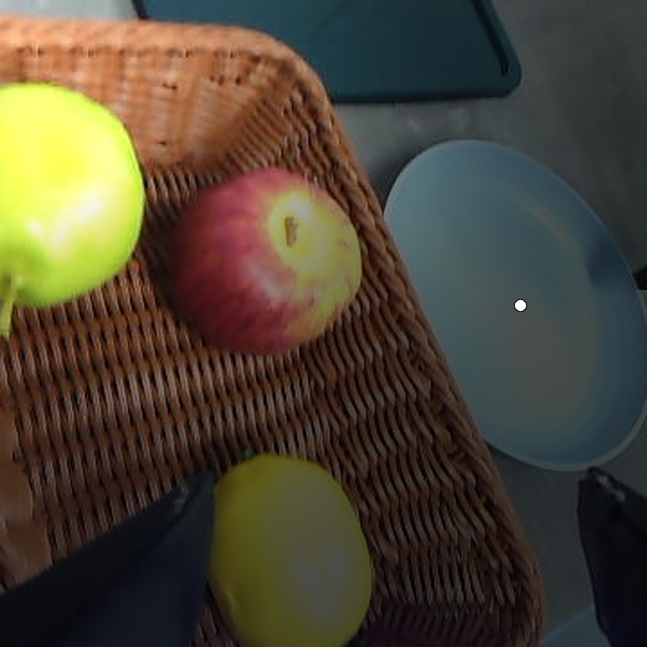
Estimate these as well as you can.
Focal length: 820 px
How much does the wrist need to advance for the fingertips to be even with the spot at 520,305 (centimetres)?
Approximately 34.9cm.
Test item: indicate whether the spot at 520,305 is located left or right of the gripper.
Right.
